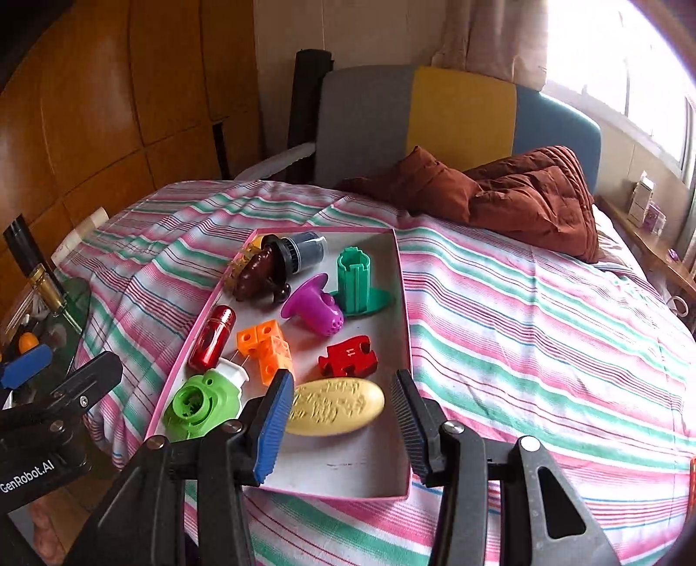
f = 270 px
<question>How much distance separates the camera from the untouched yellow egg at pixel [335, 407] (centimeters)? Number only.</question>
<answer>16.6</answer>
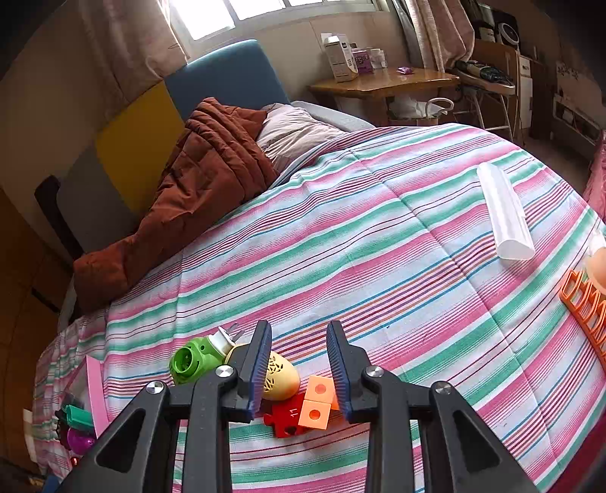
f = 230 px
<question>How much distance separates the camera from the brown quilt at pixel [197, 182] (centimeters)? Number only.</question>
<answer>36.7</answer>
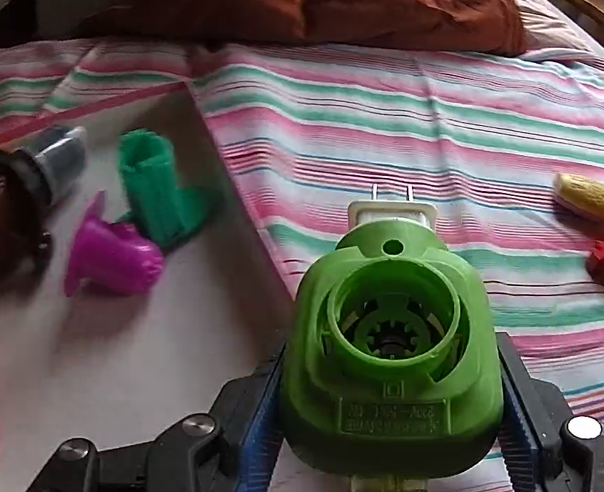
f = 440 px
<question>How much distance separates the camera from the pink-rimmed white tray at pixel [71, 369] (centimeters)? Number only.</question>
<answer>19.3</answer>
